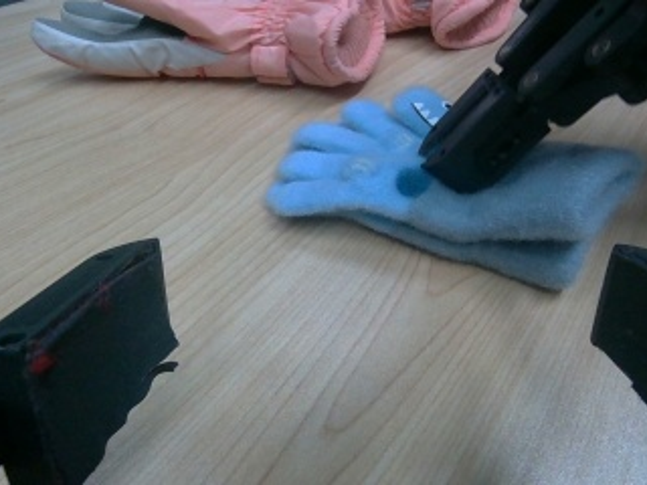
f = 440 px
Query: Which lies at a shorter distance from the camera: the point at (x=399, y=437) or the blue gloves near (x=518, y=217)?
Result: The point at (x=399, y=437)
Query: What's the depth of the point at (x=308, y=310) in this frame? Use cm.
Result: Around 15.1 centimetres
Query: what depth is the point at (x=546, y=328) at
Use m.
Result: Around 0.141 metres
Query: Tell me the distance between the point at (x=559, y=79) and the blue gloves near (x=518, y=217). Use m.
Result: Around 0.044 metres
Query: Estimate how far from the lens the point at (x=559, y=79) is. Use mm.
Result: Around 125 millimetres
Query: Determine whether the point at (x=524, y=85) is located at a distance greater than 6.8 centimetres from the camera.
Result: Yes
